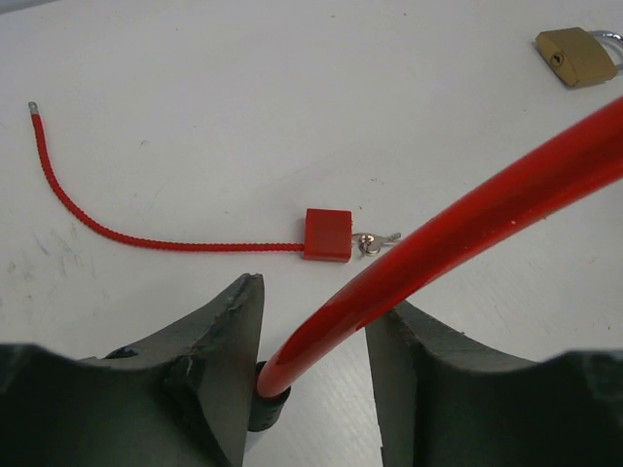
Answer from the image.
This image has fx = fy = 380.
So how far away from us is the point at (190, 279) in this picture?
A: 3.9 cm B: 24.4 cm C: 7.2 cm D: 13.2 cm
B
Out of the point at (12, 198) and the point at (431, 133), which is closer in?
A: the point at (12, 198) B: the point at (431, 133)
A
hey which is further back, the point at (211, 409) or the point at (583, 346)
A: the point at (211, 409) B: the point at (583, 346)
B
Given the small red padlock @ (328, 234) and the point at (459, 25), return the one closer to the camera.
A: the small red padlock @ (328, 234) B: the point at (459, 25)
A
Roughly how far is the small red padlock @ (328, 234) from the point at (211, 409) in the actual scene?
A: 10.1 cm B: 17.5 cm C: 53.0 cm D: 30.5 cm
B
